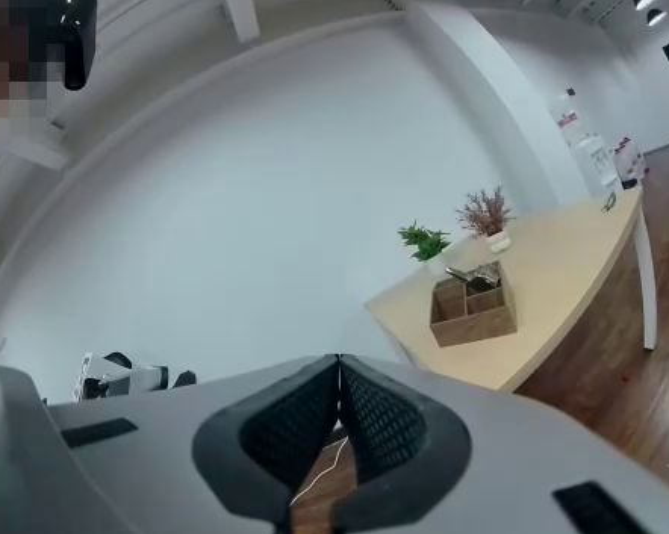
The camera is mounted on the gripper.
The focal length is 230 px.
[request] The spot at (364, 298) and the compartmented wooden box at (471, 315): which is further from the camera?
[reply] spot at (364, 298)
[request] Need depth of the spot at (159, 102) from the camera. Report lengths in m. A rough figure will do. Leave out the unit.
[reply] 1.08
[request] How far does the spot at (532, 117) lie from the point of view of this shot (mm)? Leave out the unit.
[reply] 1103
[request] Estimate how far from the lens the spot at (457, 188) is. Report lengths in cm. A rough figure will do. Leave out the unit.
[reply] 134
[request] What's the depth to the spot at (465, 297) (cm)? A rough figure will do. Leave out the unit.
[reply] 50
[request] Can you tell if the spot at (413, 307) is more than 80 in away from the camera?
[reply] no
